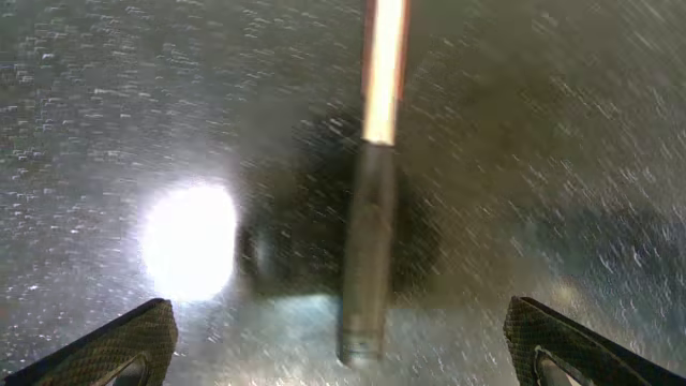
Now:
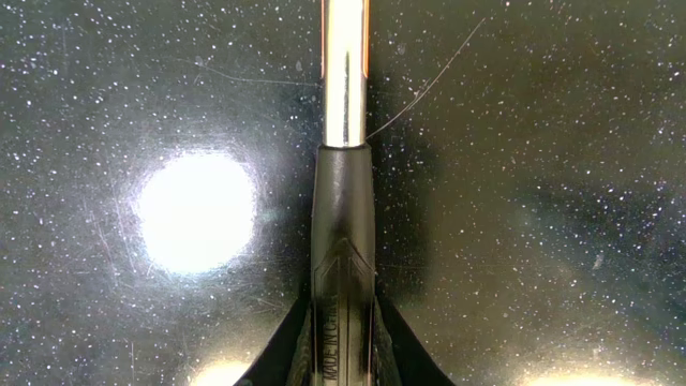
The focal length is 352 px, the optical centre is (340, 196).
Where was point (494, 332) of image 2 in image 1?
[455, 280]
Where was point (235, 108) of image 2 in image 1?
[260, 118]
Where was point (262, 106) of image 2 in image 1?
[279, 116]
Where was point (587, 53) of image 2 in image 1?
[501, 73]
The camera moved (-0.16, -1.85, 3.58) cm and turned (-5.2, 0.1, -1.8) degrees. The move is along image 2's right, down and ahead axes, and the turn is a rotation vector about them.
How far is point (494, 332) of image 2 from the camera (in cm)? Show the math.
Match in image 1: (455, 280)
Lens distortion: small
With the camera's turn undone = (455, 280) rotated by (5.2, -0.1, 1.8) degrees = (450, 250)
Parallax in y = 250 - 332 = -82 px
Pixels from centre = 250 - 196 = 54 px
Depth = (focal length * move down - pixels from centre * move ahead) / parallax = (352 * (-1.85) - 54 * 3.58) / (-82) = (-651.2 - 193.32) / (-82) = -844.52 / (-82) = 10.3 cm
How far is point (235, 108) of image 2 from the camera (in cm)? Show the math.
Match in image 1: (260, 118)
Lens distortion: small
With the camera's turn undone = (260, 118) rotated by (5.2, -0.1, 1.8) degrees = (260, 81)
Parallax in y = 81 - 108 = -27 px
Pixels from centre = 81 - 196 = -115 px
Depth = (focal length * move down - pixels from centre * move ahead) / parallax = (352 * (-1.85) - (-115) * 3.58) / (-27) = (-651.2 - (-411.7)) / (-27) = -239.5 / (-27) = 8.9 cm
